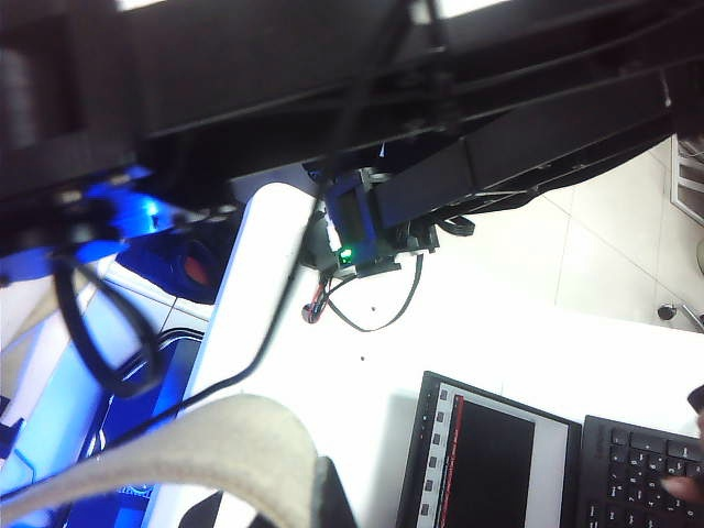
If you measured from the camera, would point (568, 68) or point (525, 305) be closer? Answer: Point (568, 68)
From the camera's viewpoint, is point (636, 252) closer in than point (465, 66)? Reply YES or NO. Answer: NO
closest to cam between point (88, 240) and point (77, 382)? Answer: Point (88, 240)
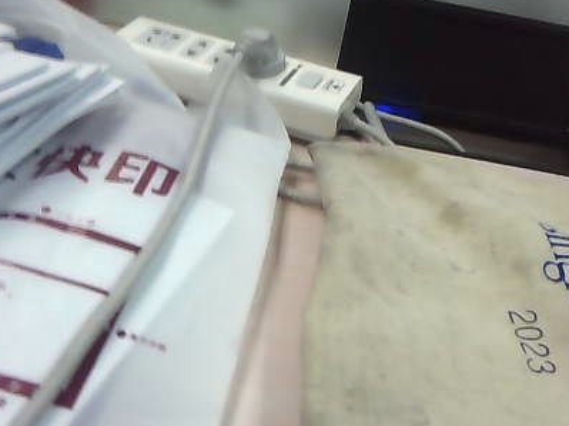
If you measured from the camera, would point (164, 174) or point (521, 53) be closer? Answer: Point (164, 174)
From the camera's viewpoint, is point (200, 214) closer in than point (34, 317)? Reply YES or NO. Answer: NO
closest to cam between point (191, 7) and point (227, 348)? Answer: Point (227, 348)
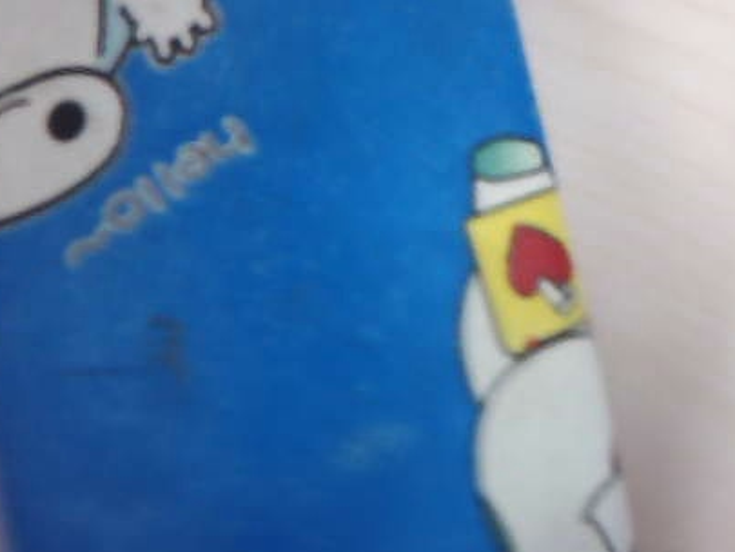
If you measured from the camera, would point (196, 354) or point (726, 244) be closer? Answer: Point (196, 354)
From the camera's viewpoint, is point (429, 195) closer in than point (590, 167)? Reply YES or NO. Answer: YES
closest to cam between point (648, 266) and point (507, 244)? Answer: Point (507, 244)
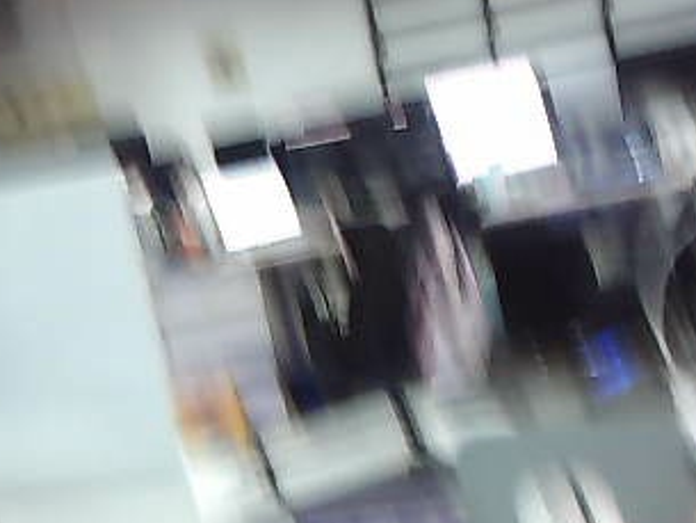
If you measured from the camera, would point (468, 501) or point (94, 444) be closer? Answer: Point (468, 501)
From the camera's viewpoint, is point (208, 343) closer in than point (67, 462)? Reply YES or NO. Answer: NO
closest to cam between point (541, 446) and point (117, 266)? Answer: Point (541, 446)
